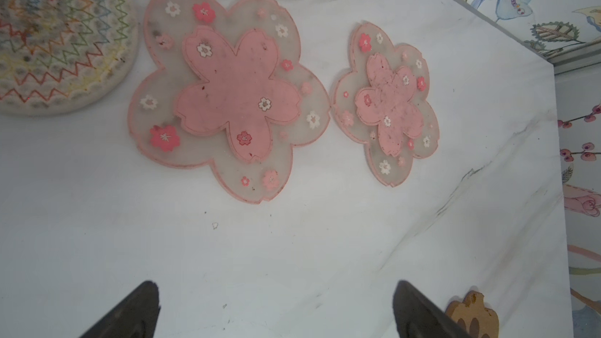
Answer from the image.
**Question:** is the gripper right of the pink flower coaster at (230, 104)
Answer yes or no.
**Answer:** Yes

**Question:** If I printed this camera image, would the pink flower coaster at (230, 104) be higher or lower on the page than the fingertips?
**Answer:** Higher

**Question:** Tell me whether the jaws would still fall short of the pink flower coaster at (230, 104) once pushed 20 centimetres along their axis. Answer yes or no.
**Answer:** No

